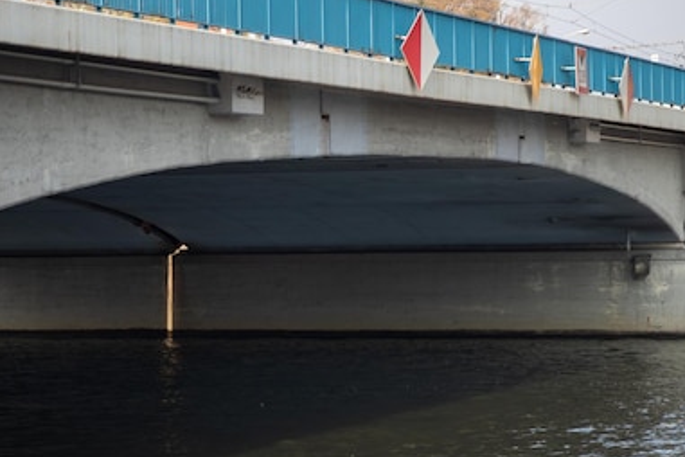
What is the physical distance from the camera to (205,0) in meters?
24.9

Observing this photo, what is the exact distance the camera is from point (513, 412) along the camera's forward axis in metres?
31.5

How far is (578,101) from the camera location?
37.6 m

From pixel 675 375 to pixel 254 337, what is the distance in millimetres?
16840

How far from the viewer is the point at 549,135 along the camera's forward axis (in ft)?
124

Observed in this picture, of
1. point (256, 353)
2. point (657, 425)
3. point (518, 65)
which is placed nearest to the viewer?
point (657, 425)

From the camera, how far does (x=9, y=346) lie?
49128 mm

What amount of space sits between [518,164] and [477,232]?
11.7 metres

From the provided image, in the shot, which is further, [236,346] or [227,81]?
[236,346]

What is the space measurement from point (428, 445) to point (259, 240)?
23183 millimetres

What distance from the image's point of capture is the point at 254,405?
33176mm

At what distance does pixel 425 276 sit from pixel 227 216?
7.31 metres

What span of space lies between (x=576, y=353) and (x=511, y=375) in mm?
5493

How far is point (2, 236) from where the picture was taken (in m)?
50.1

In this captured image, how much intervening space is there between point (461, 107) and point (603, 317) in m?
16.1

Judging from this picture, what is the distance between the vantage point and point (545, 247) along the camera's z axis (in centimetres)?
4924

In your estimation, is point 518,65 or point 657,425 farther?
point 518,65

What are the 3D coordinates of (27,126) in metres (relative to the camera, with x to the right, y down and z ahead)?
(-4.01, -1.30, 20.71)

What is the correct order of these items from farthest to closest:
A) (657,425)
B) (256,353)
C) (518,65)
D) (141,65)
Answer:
(256,353), (518,65), (657,425), (141,65)

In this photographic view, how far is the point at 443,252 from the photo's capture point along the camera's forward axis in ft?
163

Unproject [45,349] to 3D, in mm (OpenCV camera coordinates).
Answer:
(-8736, 3574, 47725)

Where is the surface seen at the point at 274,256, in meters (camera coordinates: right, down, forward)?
(-2.15, 0.88, 51.29)

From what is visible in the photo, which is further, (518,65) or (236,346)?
(236,346)
